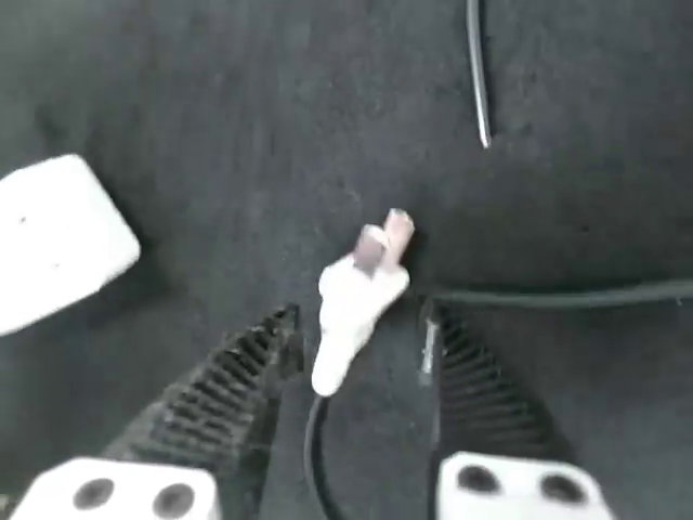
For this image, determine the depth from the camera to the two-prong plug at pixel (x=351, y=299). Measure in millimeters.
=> 122
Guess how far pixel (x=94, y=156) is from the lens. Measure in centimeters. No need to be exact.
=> 13
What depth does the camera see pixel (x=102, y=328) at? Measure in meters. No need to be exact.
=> 0.15
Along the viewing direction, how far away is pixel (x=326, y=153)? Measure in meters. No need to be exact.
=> 0.12
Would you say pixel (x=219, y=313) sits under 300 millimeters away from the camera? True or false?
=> True
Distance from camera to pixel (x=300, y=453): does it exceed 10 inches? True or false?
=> False
